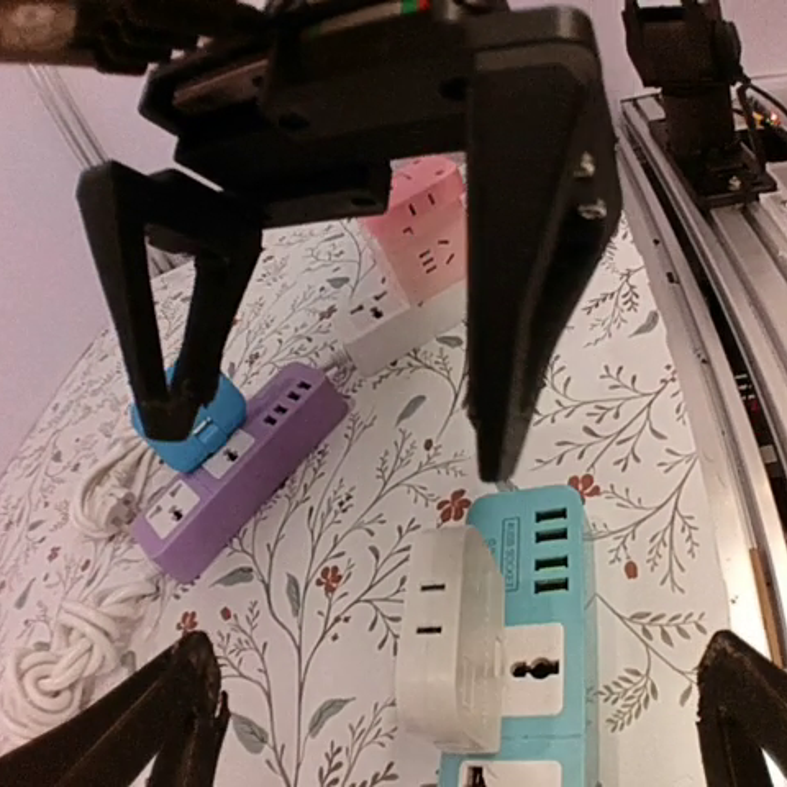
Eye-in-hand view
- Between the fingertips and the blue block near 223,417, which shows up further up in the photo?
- The blue block near 223,417 is further up in the photo.
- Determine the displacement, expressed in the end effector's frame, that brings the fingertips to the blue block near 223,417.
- Move 14cm to the left, 7cm down and 22cm forward.
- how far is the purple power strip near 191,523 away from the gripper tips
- That's about 25cm.
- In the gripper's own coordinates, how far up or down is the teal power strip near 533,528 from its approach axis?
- It's 5cm down in the gripper's frame.
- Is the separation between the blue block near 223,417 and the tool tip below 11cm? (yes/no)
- no
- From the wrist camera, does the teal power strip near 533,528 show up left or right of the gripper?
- The teal power strip near 533,528? right.
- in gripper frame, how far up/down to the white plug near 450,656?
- Shift 3cm down.
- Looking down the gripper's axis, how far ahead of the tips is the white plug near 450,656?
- About 3cm, forward only.
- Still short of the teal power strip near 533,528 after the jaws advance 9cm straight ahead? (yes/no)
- yes
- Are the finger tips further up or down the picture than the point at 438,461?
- In the picture, the finger tips appear further down.
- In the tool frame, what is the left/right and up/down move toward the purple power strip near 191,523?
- Move 15cm to the left and 11cm down.
